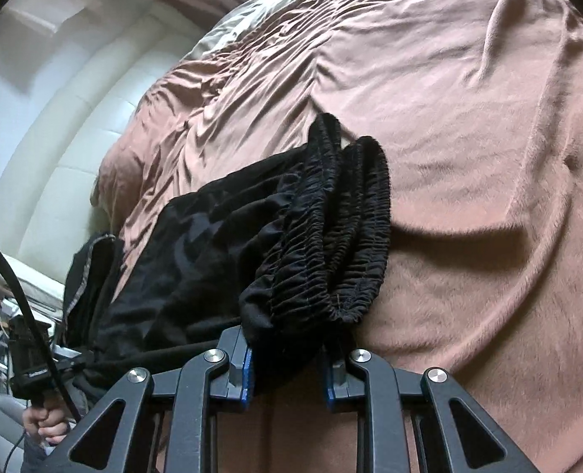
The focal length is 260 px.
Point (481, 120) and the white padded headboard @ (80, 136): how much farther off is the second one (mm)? Approx. 635 mm.
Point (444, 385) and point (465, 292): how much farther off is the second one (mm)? Approx. 43 mm.
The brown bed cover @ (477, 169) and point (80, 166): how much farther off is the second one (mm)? Approx. 637 mm.
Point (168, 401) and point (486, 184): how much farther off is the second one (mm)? Approx. 50 mm.
